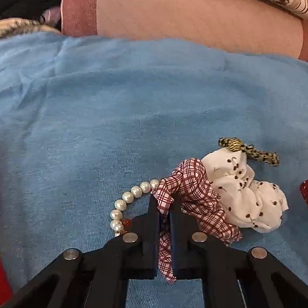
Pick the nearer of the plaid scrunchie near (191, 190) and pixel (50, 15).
The plaid scrunchie near (191, 190)
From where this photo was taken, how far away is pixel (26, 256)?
11.7 centimeters
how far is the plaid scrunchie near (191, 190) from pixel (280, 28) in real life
59.5 centimeters
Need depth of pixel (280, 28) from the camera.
38.9 centimeters
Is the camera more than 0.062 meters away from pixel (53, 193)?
Yes
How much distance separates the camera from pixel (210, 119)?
22.9 centimeters
